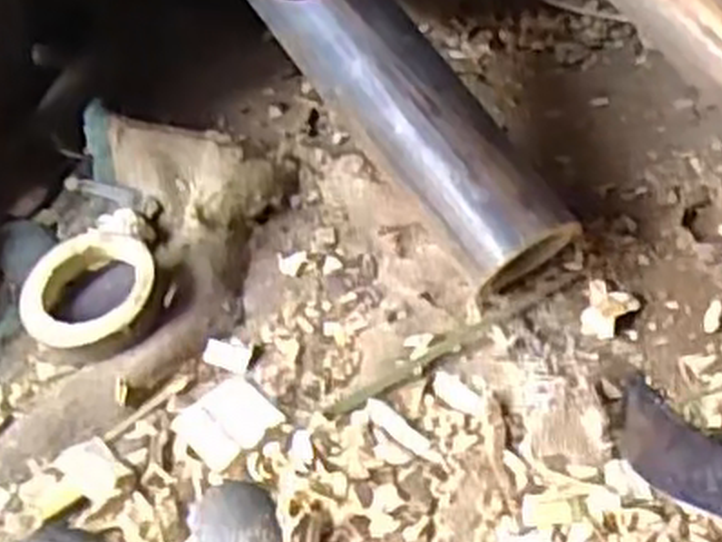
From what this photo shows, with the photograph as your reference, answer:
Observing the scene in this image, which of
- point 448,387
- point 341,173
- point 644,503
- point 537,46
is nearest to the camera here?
point 644,503

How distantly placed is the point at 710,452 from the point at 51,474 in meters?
0.336

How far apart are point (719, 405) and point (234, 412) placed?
258mm

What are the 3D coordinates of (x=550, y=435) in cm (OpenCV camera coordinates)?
(10.0, 8.6, 54.7)

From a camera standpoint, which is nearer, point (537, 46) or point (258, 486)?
point (258, 486)

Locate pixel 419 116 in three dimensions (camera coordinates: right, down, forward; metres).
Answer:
(0.033, -0.086, 0.571)

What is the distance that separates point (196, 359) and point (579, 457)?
0.216 metres

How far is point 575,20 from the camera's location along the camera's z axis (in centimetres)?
74.9

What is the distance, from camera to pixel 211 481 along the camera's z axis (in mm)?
543

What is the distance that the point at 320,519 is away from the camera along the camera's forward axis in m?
0.520

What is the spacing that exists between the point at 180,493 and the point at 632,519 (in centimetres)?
22.5

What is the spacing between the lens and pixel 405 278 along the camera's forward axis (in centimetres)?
61.7

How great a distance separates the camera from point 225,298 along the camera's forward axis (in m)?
0.606

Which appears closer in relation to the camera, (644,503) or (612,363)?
(644,503)

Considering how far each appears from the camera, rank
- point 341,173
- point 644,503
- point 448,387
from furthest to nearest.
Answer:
point 341,173
point 448,387
point 644,503

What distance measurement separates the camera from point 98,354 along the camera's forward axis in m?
0.589

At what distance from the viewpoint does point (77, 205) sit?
66.6 centimetres

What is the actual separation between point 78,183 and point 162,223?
69 mm

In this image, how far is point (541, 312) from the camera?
593mm

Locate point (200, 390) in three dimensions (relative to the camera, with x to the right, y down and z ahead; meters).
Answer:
(-0.088, 0.065, 0.586)

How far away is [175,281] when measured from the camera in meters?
0.615

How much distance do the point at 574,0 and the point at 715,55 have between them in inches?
7.23
